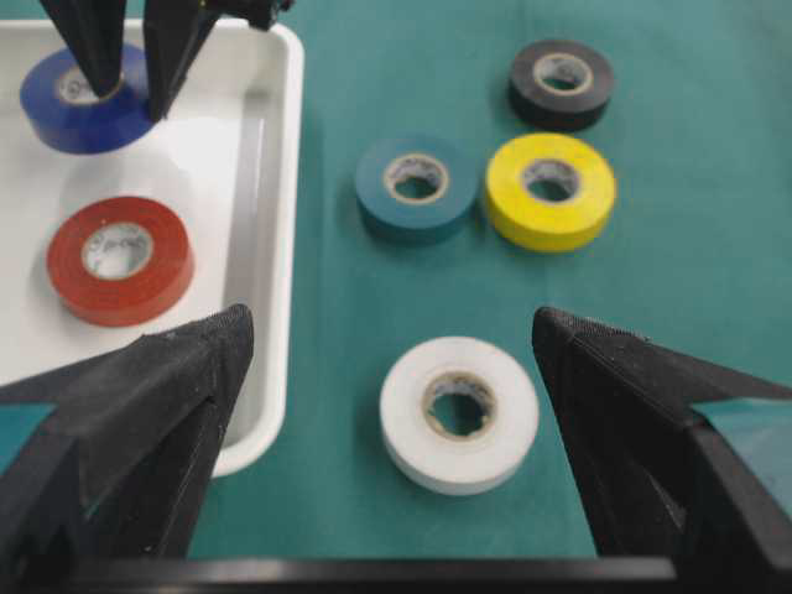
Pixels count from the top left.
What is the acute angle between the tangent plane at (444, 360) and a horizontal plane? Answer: 1 degree
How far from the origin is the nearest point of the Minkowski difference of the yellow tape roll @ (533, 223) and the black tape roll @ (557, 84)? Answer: 0.8 inches
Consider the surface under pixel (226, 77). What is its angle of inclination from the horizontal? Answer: 71 degrees
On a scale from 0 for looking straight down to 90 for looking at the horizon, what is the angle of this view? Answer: 32 degrees
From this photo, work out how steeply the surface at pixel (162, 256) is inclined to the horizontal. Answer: 8 degrees
